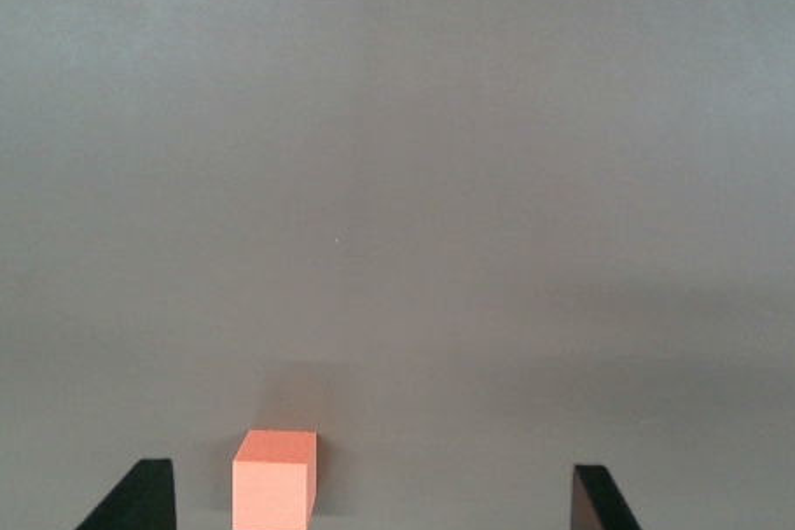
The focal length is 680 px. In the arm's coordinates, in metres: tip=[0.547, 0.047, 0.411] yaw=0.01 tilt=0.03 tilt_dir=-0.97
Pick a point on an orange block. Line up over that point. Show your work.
Orange block: pixel (275, 483)
Going straight down, the gripper lands at: (397, 231)
Gap right in the picture ≈ -0.103 m
Gap up in the picture ≈ -0.200 m
Picture right, in the arm's axes = (cos(yaw), sin(yaw)) = (cos(0.01), sin(0.01)) = (1.000, 0.010)
Picture up, in the arm's axes = (-sin(yaw), cos(yaw)) = (-0.010, 1.000)
Move = gap right × picture right + gap up × picture up = -0.103 × (1.000, 0.010) + (-0.200) × (-0.010, 1.000) = (-0.101, -0.201) m
New position = tip + move = (0.547, 0.047) + (-0.101, -0.201) = (0.446, -0.154) m
Distance to move = √((-0.101)² + (-0.201)²) = 0.225 m
Lined up already (within 0.02 m)? 0.225 ≥ 0.02, so no
